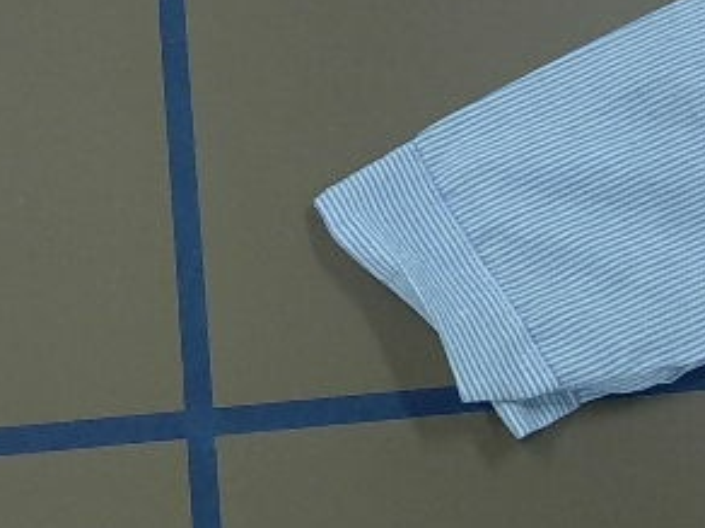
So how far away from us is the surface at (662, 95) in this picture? About 43.0 cm.
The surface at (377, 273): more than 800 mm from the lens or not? No.
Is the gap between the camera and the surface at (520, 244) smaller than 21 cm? No.
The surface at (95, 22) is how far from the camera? It's roughly 43.0 cm from the lens.
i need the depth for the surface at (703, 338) 40.6 cm from the camera.
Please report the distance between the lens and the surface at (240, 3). About 43.5 cm.
